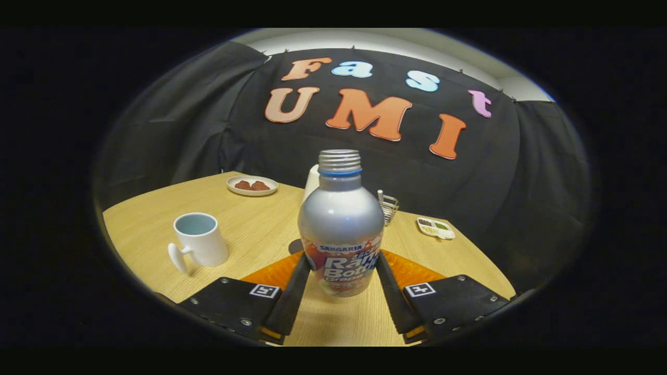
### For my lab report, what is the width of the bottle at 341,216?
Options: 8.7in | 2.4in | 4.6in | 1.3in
2.4in

